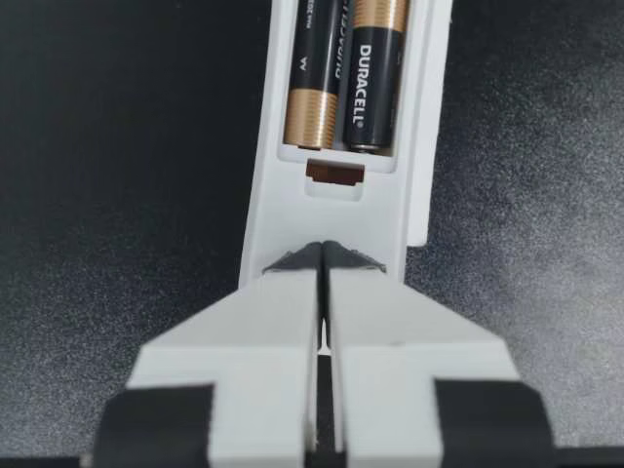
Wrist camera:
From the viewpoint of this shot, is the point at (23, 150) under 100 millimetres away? nope
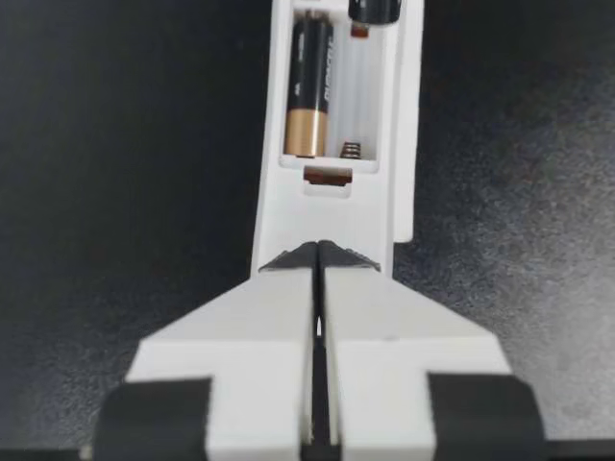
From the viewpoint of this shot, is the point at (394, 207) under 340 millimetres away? yep
